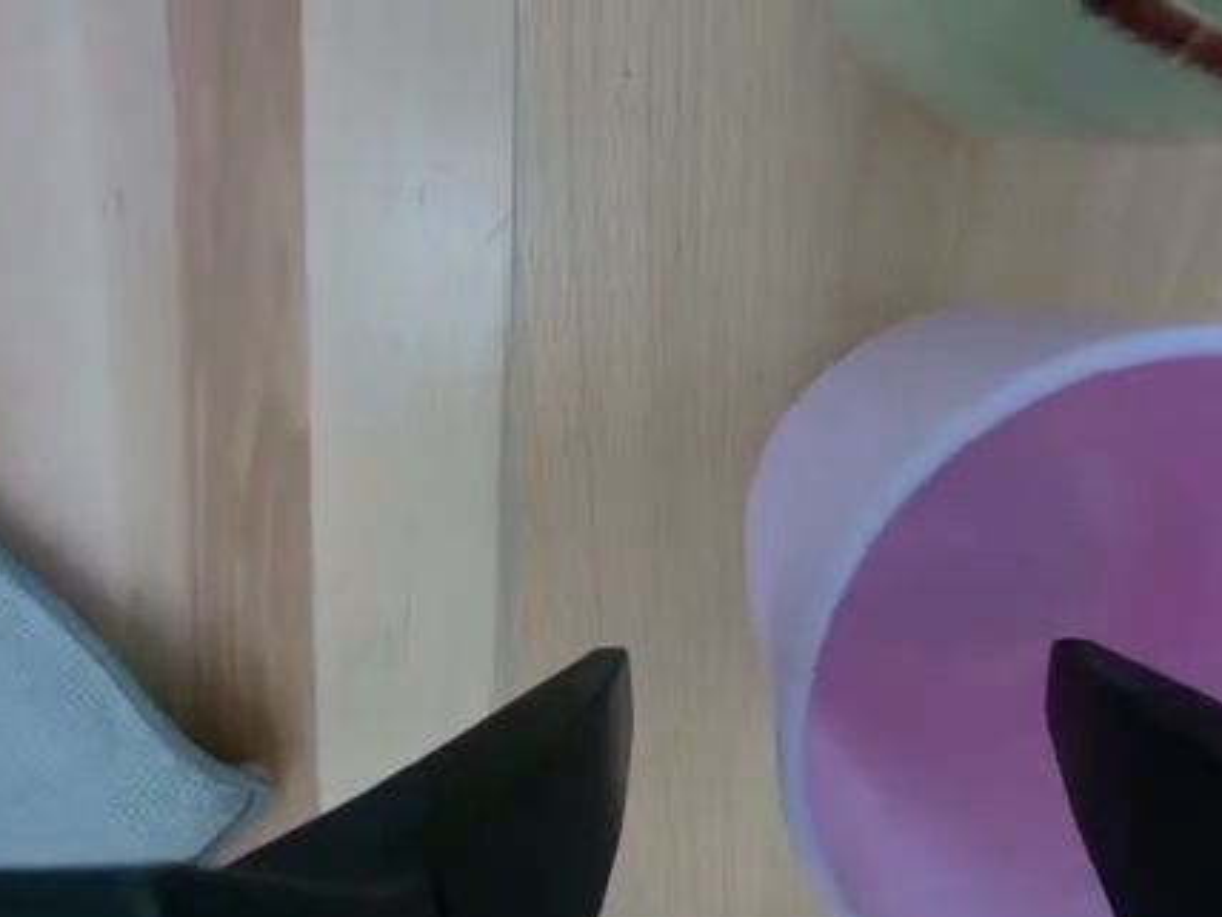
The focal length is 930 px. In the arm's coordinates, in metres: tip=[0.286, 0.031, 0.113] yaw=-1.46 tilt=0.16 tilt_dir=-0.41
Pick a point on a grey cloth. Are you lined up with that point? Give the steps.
Grey cloth: at (9, 758)
Spot straight below the gripper: (758, 501)
Offset right in the picture: about -0.177 m
Offset up in the picture: about -0.056 m
Picture right, in the arm's axes = (cos(yaw), sin(yaw)) = (cos(-1.46), sin(-1.46)) = (0.111, -0.994)
Picture up, in the arm's axes = (-sin(yaw), cos(yaw)) = (0.994, 0.111)
Move = offset right * picture right + offset up * picture up = -0.177 * (0.111, -0.994) + (-0.056) * (0.994, 0.111) = (-0.075, 0.170) m
Goal = tip + move = (0.286, 0.031) + (-0.075, 0.170) = (0.211, 0.201) m
Length of the move = sqrt((-0.075)^2 + 0.170^2) = 0.186 m
Lined up (within 0.02 m)? 0.186 >= 0.02, so no
